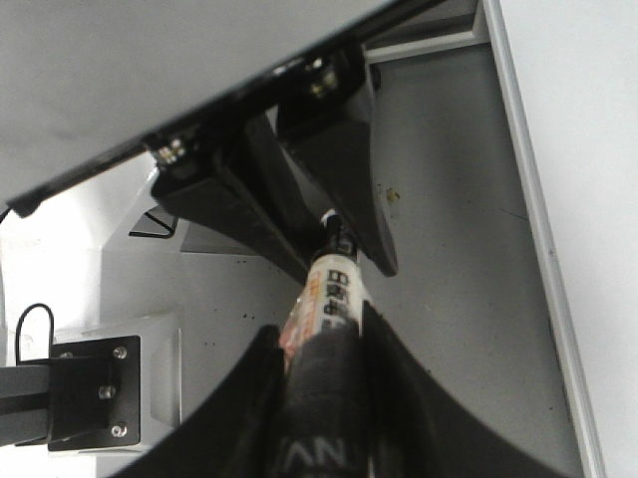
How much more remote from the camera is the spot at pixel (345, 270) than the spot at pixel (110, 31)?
Roughly 5.0 centimeters

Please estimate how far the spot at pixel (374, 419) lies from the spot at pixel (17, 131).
Roughly 9.5 centimeters

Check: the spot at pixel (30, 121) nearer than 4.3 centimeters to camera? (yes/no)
No

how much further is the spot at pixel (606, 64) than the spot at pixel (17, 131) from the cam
Roughly 25.1 centimeters

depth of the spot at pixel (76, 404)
Roughly 30.9 centimeters

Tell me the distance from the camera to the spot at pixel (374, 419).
Roughly 7.4 centimeters

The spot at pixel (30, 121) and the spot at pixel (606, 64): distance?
Roughly 38.3 centimeters

